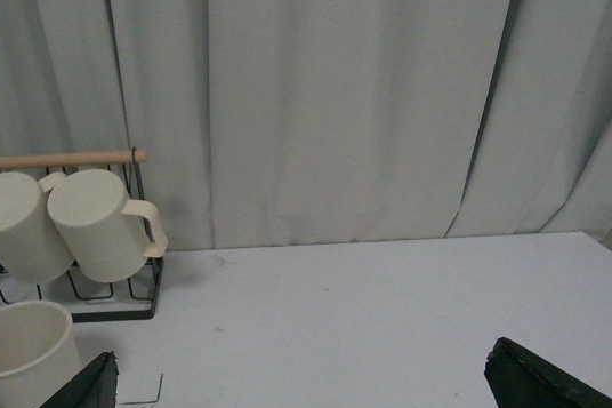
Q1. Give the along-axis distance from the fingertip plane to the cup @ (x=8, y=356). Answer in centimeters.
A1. The gripper's remaining advance to be level with the cup @ (x=8, y=356) is 22.7cm.

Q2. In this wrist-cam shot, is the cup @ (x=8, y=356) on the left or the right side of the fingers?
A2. To grasp the cup @ (x=8, y=356), the jaws have to slide left.

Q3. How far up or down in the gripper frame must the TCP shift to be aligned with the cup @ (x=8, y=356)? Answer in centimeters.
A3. The up/down move of the end effector in its own frame that lines it up with the cup @ (x=8, y=356) is 21.3cm down.

